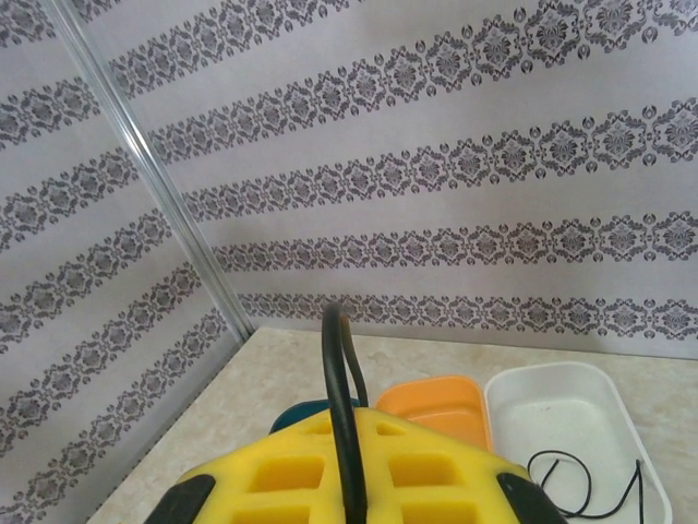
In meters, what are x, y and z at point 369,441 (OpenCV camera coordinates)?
(0.003, 0.031, 0.075)

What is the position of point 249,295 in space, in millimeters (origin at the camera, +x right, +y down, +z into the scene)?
(-236, 67, 1011)

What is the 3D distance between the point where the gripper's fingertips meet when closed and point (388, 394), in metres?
0.587

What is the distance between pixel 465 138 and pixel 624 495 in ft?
1.538

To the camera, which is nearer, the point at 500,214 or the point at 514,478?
the point at 514,478

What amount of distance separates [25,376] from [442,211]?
0.725 meters

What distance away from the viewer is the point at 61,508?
0.738m

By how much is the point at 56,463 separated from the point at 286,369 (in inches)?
16.80

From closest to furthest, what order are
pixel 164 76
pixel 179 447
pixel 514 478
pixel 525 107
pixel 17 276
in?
pixel 514 478, pixel 525 107, pixel 17 276, pixel 164 76, pixel 179 447

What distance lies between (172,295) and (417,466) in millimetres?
944

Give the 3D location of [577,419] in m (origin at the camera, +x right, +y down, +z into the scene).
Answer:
(0.312, 0.209, 0.581)

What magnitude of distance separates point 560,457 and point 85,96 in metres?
0.965

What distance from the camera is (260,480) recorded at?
0.225ft

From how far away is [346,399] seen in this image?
7.7 cm

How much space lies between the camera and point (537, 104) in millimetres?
516

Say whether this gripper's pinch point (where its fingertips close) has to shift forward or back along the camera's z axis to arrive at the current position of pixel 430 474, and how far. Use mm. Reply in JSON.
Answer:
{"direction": "back", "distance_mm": 21}

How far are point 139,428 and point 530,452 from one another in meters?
0.731

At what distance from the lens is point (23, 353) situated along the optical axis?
0.694 m

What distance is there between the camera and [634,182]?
1.689ft

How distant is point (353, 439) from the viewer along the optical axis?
7.3 centimetres

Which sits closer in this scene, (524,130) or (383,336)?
(524,130)

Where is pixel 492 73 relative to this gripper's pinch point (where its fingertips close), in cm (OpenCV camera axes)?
(17.4, -27.0, 42.6)

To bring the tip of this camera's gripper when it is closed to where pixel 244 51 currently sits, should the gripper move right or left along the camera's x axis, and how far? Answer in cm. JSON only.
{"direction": "left", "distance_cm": 16.1}

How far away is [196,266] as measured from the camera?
0.977 m

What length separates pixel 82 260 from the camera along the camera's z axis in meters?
0.772

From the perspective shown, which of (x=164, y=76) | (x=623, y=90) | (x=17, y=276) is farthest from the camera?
(x=164, y=76)
